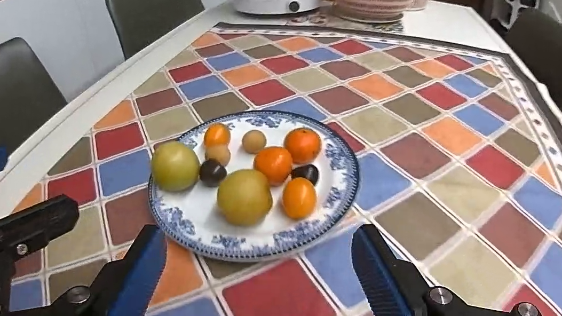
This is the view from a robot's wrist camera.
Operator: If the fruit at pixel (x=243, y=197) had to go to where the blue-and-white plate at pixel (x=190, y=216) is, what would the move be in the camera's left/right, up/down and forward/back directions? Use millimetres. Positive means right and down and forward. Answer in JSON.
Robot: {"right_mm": -52, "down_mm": 24, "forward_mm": 28}
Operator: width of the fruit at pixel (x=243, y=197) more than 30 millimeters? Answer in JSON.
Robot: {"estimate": true}
